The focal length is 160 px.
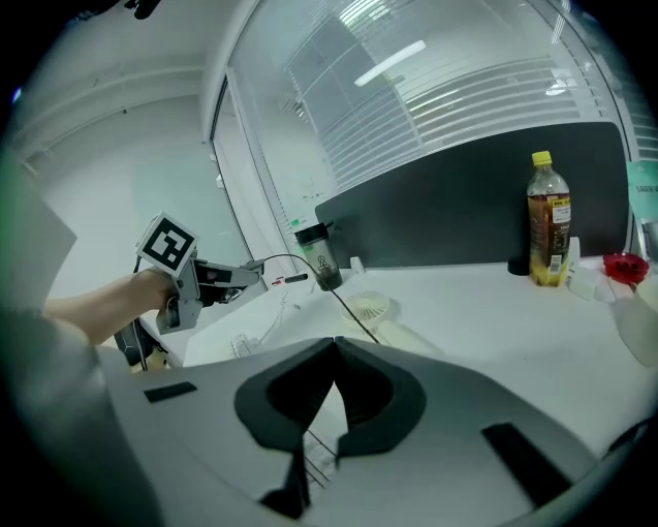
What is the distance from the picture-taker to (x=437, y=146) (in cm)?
25.7

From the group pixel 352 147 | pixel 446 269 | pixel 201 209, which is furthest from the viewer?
pixel 201 209

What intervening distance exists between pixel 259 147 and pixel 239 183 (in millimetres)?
1293

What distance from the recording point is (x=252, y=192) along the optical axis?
6.001 feet

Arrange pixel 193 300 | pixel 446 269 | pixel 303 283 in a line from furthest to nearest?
pixel 303 283 → pixel 446 269 → pixel 193 300

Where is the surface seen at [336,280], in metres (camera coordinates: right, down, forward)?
(0.021, 0.050, 0.456)

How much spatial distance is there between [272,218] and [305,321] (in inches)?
25.73

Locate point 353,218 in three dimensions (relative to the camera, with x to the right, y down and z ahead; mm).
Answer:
(69, -126, 425)

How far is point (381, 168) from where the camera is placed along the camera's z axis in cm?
36.7

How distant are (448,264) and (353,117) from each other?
18.53 inches

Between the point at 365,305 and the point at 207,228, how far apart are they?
1626mm

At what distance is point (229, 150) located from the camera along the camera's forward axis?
4.919 ft

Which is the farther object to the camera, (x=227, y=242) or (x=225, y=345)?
(x=227, y=242)

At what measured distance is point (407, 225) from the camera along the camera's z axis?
33.1 cm

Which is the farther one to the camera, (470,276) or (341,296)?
(341,296)

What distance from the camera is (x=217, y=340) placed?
1.268 ft

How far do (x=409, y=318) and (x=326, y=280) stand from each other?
0.26 m

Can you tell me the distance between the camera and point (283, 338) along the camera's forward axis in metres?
0.31

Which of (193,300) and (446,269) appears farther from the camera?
(446,269)

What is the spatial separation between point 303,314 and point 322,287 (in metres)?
0.11

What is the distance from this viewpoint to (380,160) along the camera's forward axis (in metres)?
0.36

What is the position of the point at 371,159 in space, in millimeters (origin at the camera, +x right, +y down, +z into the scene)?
(116, -287, 376)

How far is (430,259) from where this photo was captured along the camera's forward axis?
32.8 cm
